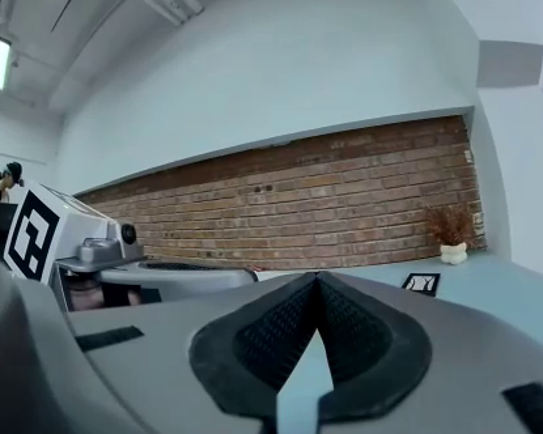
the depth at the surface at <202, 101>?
43.5 inches
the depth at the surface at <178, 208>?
54.7 inches
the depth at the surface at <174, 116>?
47.9 inches
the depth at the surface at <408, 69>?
23.4 inches
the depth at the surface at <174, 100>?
48.3 inches
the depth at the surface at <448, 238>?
23.0 inches
